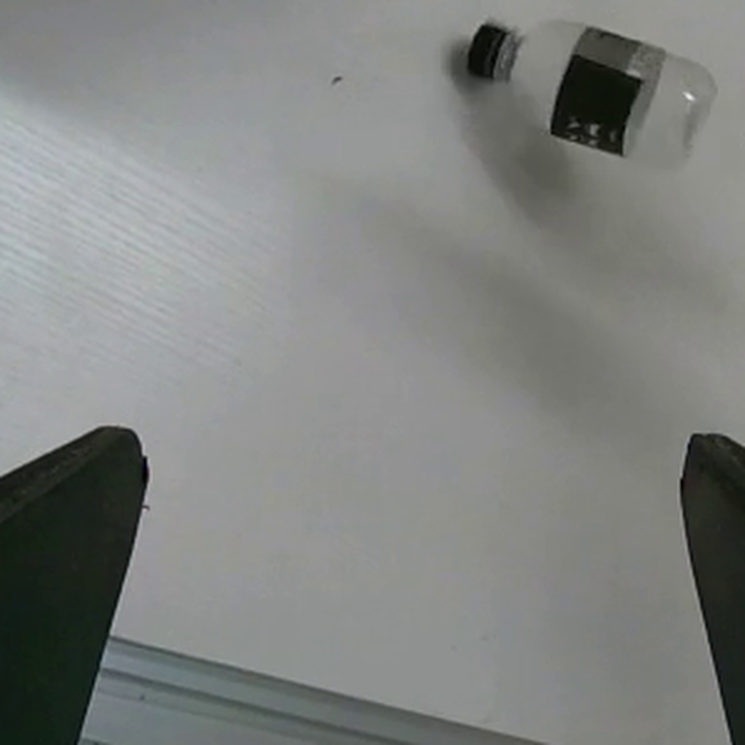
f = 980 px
Input: Measured side to side, is the black label larger than 0.82 inches?
[A] No
[B] Yes
Output: B
Input: Depth estimate for the black cap, please.
[A] 22.2 inches
[B] 12.4 inches
Output: A
